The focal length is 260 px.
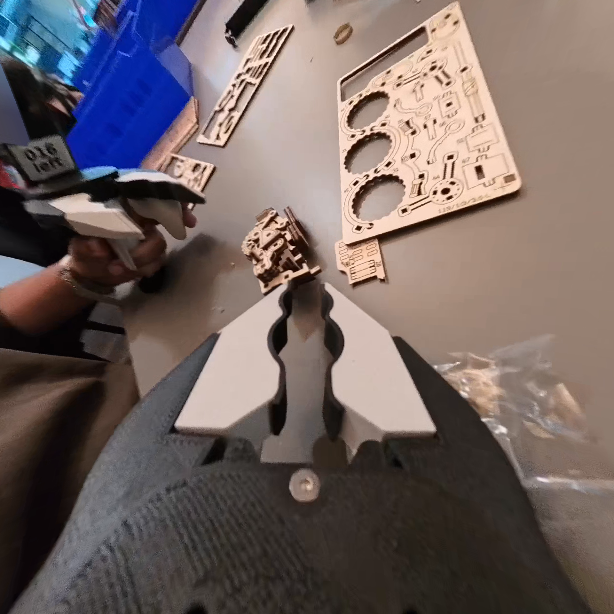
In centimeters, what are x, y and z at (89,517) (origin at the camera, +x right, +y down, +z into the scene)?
(-4.1, 4.0, 4.9)

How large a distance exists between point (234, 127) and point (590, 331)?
0.378 m

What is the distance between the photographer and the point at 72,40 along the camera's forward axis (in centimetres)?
387.2

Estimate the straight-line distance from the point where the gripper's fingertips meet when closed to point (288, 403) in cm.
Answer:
7.6

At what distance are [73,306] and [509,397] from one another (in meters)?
0.480

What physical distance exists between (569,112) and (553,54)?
40 mm

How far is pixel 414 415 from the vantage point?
67 millimetres

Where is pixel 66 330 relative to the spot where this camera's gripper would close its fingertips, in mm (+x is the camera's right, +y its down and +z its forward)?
(-368, 51, 241)

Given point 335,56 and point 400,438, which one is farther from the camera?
point 335,56

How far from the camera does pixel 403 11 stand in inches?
8.17

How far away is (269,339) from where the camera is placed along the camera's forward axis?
0.092 m

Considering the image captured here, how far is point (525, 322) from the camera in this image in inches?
4.19

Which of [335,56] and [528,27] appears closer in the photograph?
[528,27]

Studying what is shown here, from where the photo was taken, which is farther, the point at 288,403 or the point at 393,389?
the point at 288,403

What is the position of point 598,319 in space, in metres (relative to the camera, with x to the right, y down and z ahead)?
(0.107, 0.005, 0.095)

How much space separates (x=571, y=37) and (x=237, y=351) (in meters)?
0.221

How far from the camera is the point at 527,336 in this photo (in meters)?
0.105

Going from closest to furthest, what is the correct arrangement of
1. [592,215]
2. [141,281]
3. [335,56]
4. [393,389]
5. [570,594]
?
[570,594] → [393,389] → [592,215] → [335,56] → [141,281]

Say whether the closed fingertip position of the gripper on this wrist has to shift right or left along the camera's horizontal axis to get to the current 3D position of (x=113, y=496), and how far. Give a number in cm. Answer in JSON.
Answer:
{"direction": "left", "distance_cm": 3.9}

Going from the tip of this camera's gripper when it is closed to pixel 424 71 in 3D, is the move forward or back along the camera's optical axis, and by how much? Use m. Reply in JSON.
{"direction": "forward", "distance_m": 0.020}

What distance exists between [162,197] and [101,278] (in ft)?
0.476

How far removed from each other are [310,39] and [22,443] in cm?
46.5

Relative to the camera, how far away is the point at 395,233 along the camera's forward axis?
0.153 meters

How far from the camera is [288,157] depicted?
0.238m

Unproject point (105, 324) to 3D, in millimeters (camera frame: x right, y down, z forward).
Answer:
(-846, 72, 1081)

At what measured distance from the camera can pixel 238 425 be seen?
2.54 inches

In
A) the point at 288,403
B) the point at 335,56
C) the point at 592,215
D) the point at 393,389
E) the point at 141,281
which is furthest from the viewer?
the point at 141,281
